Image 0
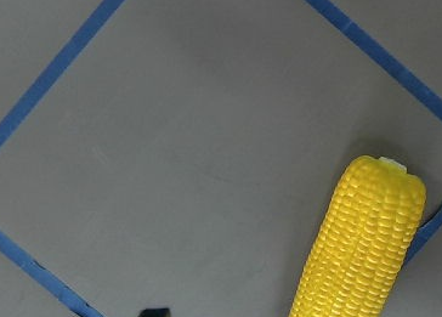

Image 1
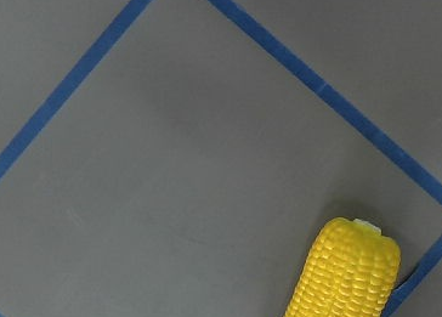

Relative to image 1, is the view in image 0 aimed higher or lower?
lower
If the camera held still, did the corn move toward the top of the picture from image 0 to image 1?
no
